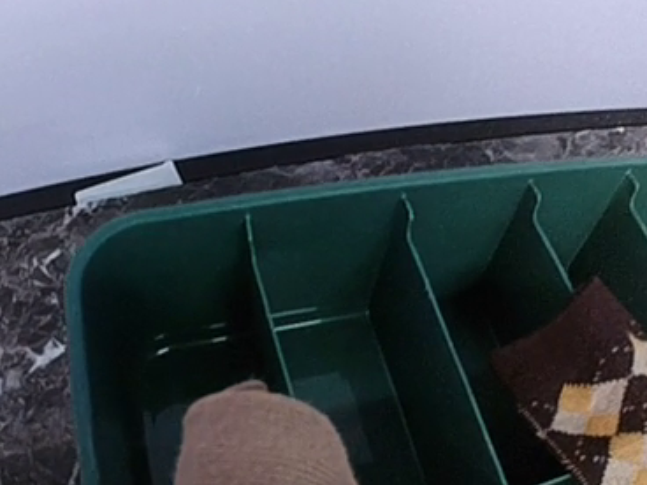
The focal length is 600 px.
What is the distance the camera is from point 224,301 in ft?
0.806

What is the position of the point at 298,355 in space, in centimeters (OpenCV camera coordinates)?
(-1.1, 5.0, 26.4)

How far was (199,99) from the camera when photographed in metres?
0.319

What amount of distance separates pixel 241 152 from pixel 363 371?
0.517ft

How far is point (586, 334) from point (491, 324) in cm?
7.5

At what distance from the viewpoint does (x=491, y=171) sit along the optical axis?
9.31 inches

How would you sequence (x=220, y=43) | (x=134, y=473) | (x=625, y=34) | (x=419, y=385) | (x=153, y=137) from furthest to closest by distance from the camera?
(x=625, y=34)
(x=153, y=137)
(x=220, y=43)
(x=419, y=385)
(x=134, y=473)

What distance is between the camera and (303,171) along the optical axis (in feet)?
1.142

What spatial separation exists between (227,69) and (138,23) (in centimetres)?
5.8

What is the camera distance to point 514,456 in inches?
9.71

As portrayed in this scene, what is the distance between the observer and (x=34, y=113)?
283 millimetres

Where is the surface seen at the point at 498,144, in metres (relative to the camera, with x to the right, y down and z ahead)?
(0.115, -0.065, 0.384)

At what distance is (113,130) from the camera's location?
1.027 ft

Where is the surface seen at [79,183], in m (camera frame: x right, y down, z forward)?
(-0.138, -0.036, 0.325)

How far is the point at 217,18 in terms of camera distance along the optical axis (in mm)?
285

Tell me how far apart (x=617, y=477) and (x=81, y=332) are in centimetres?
18.0

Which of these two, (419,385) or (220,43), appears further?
(220,43)

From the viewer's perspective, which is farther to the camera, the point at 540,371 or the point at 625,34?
the point at 625,34

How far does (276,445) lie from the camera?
0.093m

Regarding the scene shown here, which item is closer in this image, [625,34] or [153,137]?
[153,137]

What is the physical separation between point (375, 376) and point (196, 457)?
0.179m

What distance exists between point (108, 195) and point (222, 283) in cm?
11.6

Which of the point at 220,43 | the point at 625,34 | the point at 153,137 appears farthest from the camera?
the point at 625,34
